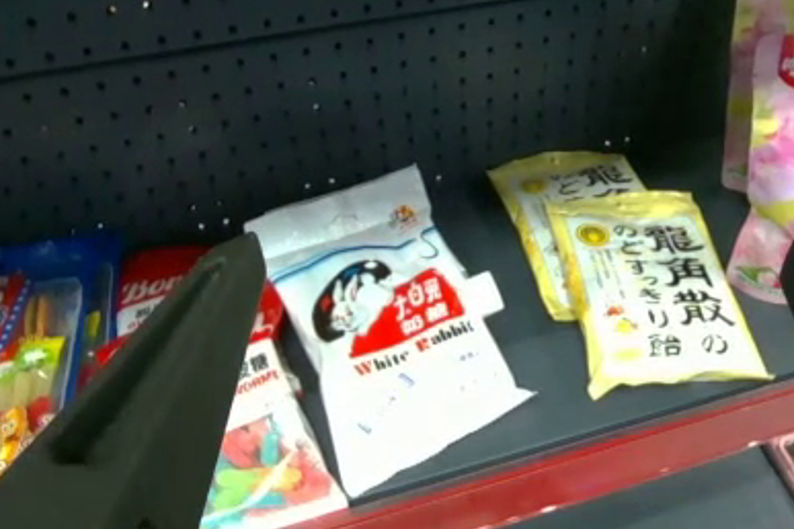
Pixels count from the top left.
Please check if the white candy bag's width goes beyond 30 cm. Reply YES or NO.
NO.
